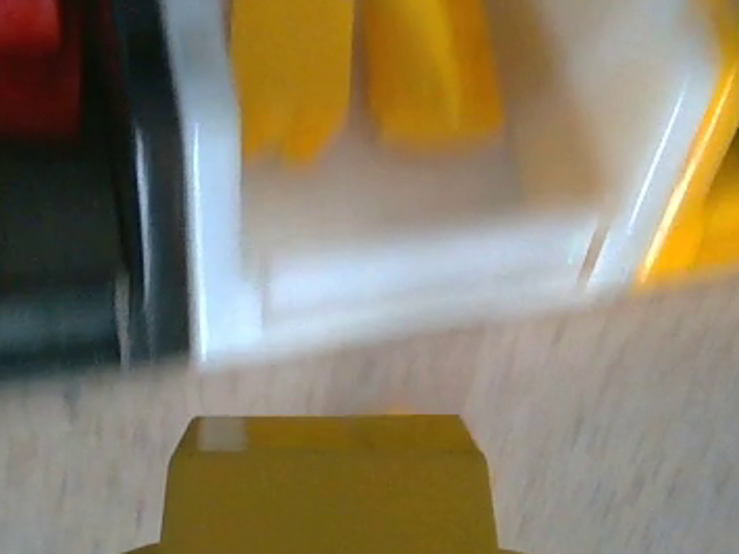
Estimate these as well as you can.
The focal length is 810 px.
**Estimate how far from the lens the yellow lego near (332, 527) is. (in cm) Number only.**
7.7

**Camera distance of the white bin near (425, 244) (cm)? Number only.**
19.6

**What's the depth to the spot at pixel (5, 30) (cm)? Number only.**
18.1

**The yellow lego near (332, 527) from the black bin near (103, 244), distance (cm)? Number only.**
15.6

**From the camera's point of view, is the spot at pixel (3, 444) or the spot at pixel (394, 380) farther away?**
spot at pixel (394, 380)

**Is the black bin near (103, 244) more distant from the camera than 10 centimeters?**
yes

